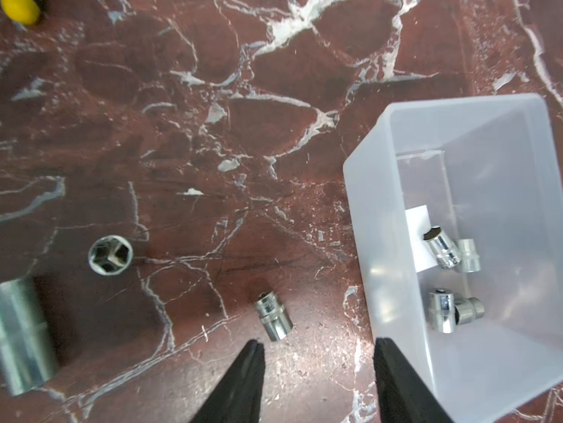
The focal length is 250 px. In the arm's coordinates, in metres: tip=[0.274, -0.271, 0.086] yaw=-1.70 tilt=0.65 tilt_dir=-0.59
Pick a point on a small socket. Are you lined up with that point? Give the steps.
Small socket: pixel (273, 320)
Spot straight below the gripper: (283, 301)
Offset right in the picture: about -0.006 m
Offset up in the picture: about -0.010 m
Picture right, in the arm's axes = (cos(yaw), sin(yaw)) = (cos(-1.70), sin(-1.70)) = (-0.129, -0.992)
Picture up, in the arm's axes = (-sin(yaw), cos(yaw)) = (0.992, -0.129)
Move = offset right * picture right + offset up * picture up = -0.006 * (-0.129, -0.992) + (-0.010) * (0.992, -0.129) = (-0.009, 0.007) m
Target = tip + move = (0.274, -0.271) + (-0.009, 0.007) = (0.265, -0.264) m
Distance to move = sqrt((-0.009)^2 + 0.007^2) = 0.011 m
Lined up (within 0.02 m)? 0.011 < 0.02, so yes
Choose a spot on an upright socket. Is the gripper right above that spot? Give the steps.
Upright socket: pixel (111, 254)
Spot straight below the gripper: (283, 301)
Offset right in the picture: about -0.088 m
Offset up in the picture: about 0.033 m
Picture right, in the arm's axes = (cos(yaw), sin(yaw)) = (cos(-1.70), sin(-1.70)) = (-0.129, -0.992)
Picture up, in the arm's axes = (-sin(yaw), cos(yaw)) = (0.992, -0.129)
Move = offset right * picture right + offset up * picture up = -0.088 * (-0.129, -0.992) + 0.033 * (0.992, -0.129) = (0.044, 0.083) m
Target = tip + move = (0.274, -0.271) + (0.044, 0.083) = (0.318, -0.188) m
Distance to move = sqrt(0.044^2 + 0.083^2) = 0.094 m
Lined up (within 0.02 m)? 0.094 >= 0.02, so no
